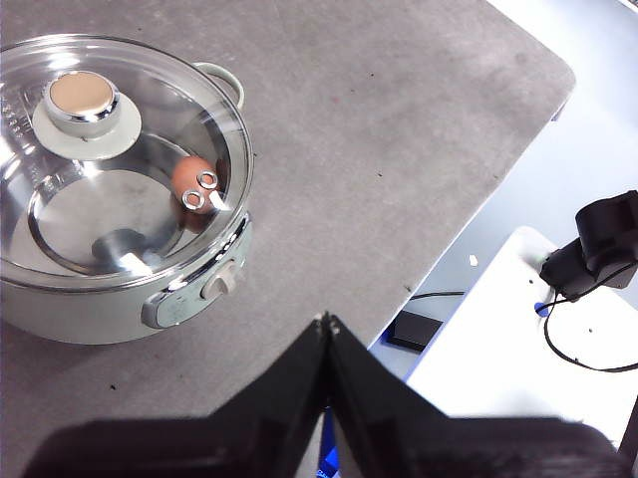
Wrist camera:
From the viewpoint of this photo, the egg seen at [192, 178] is 36.6 cm away.
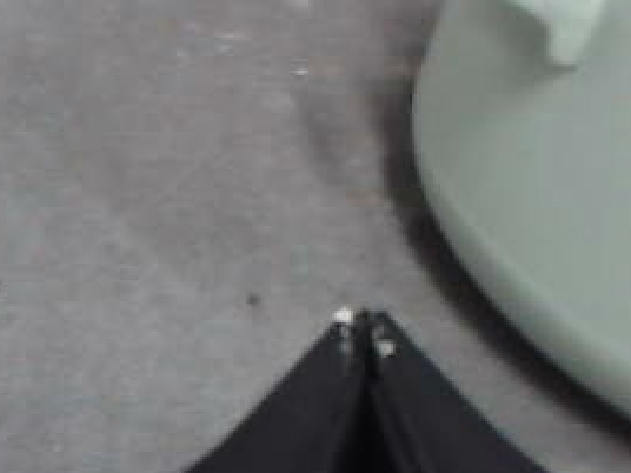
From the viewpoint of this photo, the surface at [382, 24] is 47.4 cm away.
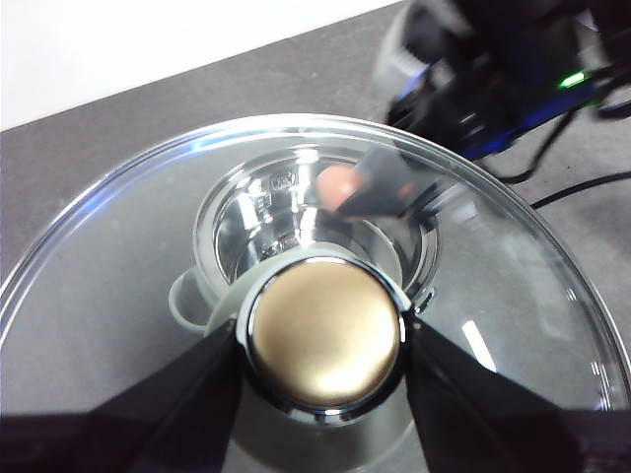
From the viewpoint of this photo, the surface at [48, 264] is 16.9 cm away.
